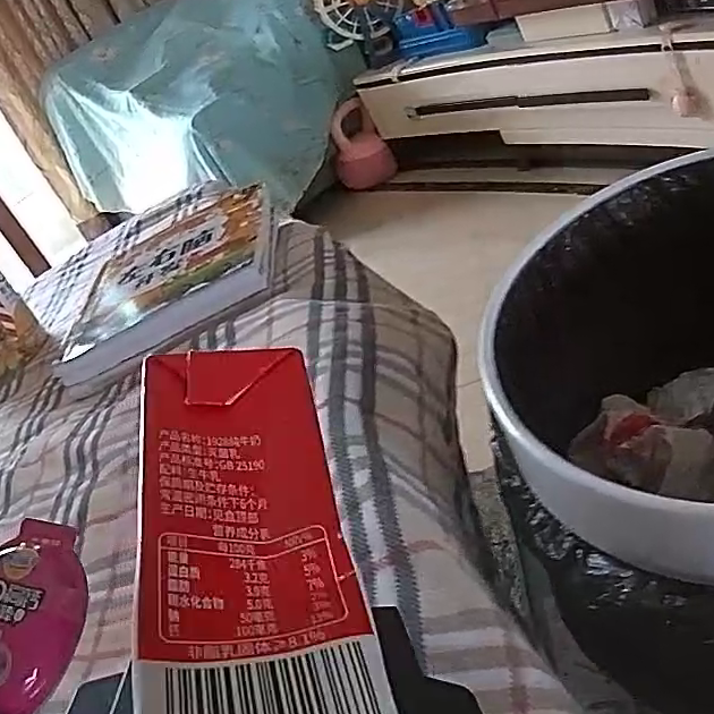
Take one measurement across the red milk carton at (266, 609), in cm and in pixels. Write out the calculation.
Physical size ~ 3.0 cm
Edge pixels: (136, 615), (367, 605)
Size in pixels = sqrt((367 - 136)**2 + (615 - 605)**2) = 231 px
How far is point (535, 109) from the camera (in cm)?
133.9
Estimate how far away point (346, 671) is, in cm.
8.1
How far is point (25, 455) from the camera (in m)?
0.416
